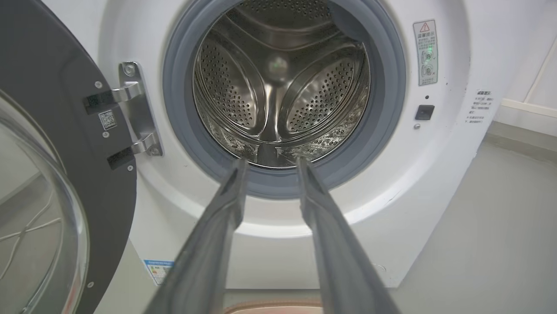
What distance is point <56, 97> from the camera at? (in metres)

About 0.20 metres

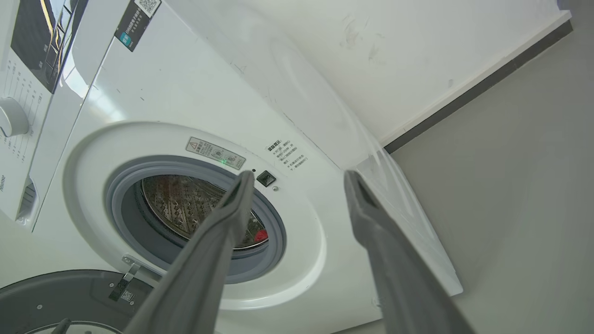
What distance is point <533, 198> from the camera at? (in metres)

About 0.49 metres

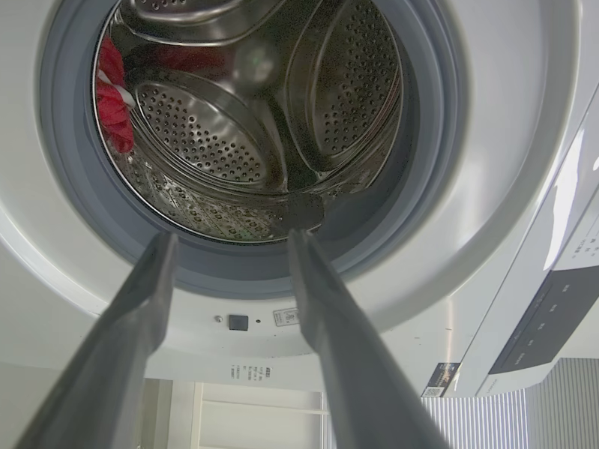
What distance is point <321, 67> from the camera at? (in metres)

About 0.64 metres

